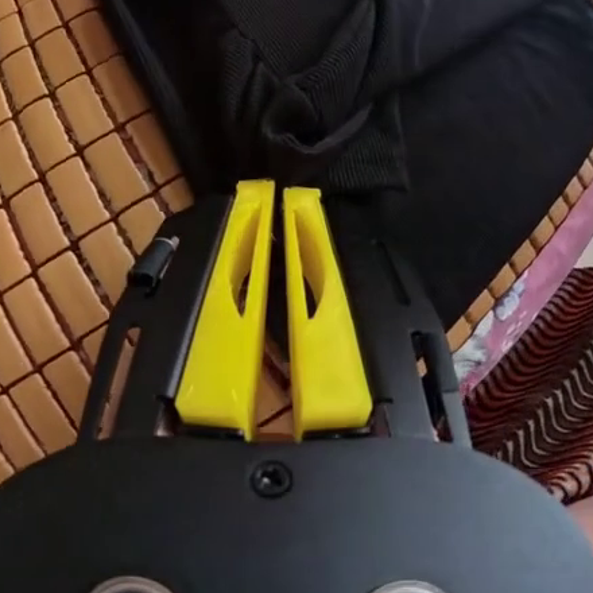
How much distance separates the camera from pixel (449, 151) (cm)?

22.1

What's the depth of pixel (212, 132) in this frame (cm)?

18.4

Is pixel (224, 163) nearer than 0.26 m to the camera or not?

yes

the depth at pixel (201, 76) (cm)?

17.7

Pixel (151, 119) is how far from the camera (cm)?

18.9

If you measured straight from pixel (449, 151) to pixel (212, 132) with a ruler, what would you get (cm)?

15.0

